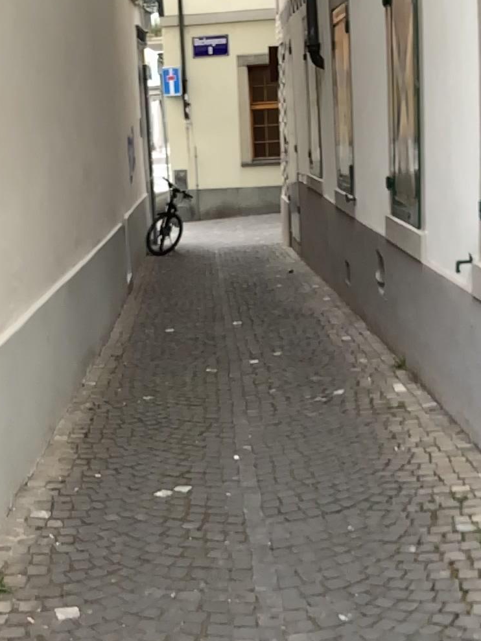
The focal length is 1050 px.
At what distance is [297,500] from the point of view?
438 cm

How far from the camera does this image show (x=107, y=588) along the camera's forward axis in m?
3.54

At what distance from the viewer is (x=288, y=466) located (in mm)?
4816

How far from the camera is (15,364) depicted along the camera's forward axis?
14.7ft

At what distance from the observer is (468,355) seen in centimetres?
493

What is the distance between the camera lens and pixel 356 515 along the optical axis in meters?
4.16

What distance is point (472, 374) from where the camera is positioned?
4873 mm

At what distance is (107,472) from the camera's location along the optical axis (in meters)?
4.82
